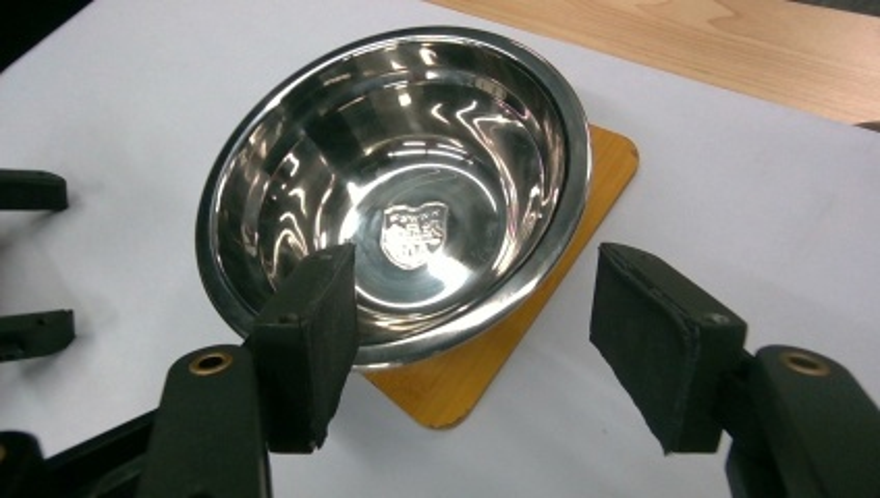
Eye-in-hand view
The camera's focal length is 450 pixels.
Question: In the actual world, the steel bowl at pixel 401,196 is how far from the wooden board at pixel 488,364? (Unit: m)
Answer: 0.082 m.

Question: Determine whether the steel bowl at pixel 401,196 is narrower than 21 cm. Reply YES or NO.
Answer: YES.

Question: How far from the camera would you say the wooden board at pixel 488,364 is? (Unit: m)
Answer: 0.159 m.

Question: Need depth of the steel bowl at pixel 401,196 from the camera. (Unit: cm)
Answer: 19.9 cm.

